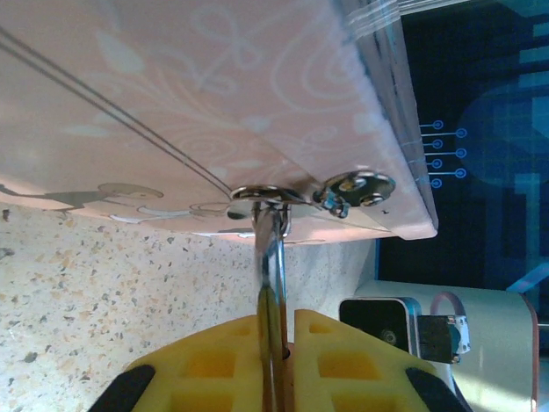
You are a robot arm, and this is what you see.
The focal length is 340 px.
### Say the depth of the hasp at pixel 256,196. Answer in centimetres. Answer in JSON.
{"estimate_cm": 6.8}

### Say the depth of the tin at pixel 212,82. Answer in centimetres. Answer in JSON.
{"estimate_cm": 3.7}

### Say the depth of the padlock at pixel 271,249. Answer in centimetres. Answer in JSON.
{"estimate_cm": 6.2}

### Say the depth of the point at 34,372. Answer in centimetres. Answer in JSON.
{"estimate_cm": 11.4}

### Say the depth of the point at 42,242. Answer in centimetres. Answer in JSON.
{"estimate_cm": 11.5}

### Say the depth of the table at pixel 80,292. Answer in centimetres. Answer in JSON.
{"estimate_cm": 12.7}

